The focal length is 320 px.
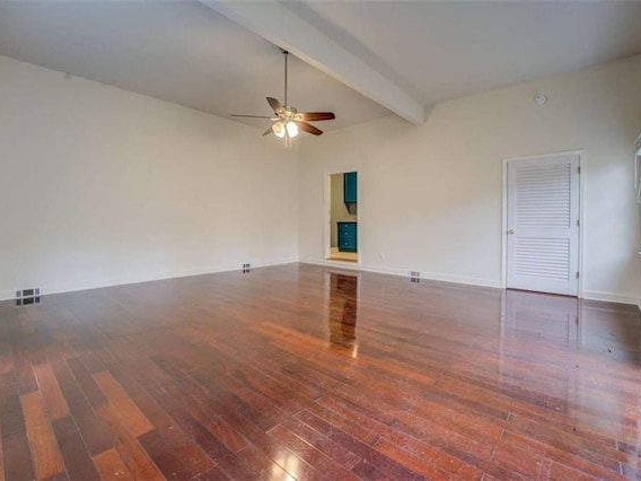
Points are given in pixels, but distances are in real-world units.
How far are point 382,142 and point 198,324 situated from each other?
16.4 ft

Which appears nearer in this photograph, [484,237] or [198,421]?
[198,421]

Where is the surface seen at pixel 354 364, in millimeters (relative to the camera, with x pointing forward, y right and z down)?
(2524, 270, 962)

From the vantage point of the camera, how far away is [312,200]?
26.5 ft

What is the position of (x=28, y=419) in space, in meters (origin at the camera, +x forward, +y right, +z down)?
(1.86, -1.64, 1.01)

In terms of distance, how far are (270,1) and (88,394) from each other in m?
3.58

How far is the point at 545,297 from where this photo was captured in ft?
15.1

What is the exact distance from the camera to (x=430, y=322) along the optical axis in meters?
3.50

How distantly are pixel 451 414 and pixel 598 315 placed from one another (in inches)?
121

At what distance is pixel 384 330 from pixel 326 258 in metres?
4.65

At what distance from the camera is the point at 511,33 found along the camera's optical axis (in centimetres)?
358

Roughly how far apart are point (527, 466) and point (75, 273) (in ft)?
19.7

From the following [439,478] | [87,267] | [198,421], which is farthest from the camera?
[87,267]

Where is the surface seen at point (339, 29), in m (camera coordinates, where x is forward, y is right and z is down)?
(3.60, 0.21, -2.34)

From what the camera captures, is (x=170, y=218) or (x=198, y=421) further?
(x=170, y=218)

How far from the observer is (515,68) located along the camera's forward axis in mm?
4404

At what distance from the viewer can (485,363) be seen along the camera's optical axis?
2512 mm

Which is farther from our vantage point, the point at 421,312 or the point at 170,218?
the point at 170,218

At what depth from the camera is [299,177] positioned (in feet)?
27.4

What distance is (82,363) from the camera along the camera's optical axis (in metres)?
2.58

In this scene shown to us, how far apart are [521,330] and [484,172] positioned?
9.81 feet

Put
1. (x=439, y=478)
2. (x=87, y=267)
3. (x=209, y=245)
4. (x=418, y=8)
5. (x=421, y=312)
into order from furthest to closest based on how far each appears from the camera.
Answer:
1. (x=209, y=245)
2. (x=87, y=267)
3. (x=421, y=312)
4. (x=418, y=8)
5. (x=439, y=478)

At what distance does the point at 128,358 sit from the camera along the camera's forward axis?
104 inches
